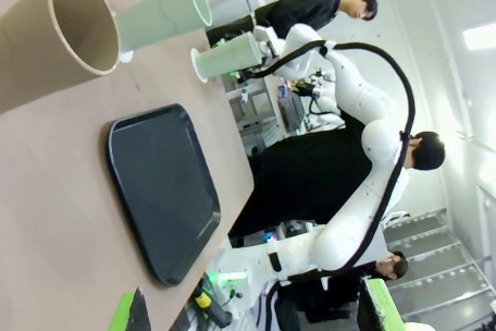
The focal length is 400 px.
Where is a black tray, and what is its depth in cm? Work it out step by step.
Pixel: (164, 188)
Edge pixels: (140, 115), (192, 266)
Size in pixels = √((192 − 140)² + (266 − 115)²) = 160 px
Real size ≈ 26.6 cm
Depth = focal length × real size / size in pixels = 400 × 26.6 / 160 = 66.5 cm
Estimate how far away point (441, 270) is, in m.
4.14
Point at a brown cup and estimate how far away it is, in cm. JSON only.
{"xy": [25, 52], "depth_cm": 24.1}
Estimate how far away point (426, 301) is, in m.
3.81
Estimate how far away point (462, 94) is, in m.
3.66
